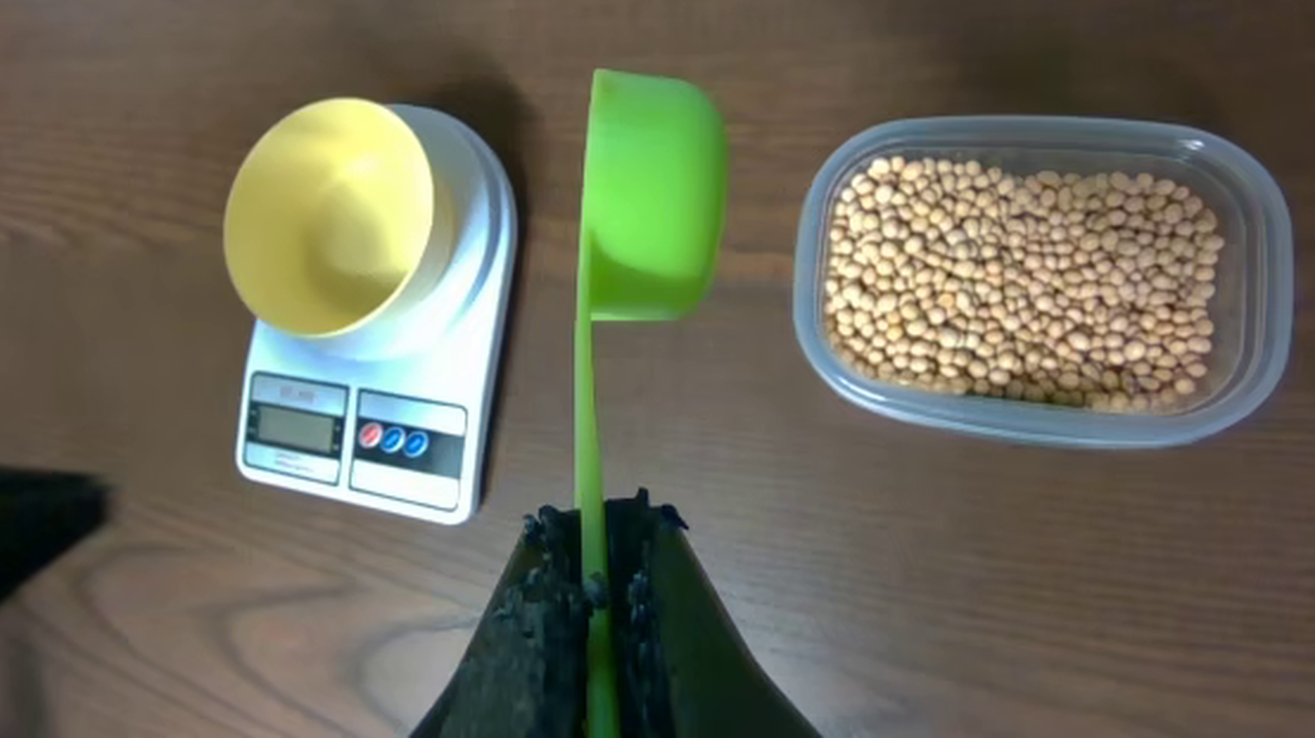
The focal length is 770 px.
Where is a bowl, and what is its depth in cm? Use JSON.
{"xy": [1088, 145], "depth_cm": 28.9}
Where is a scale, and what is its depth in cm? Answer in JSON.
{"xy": [364, 402], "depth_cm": 42.0}
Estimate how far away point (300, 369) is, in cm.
43.5
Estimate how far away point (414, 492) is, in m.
0.407
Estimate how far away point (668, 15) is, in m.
0.429
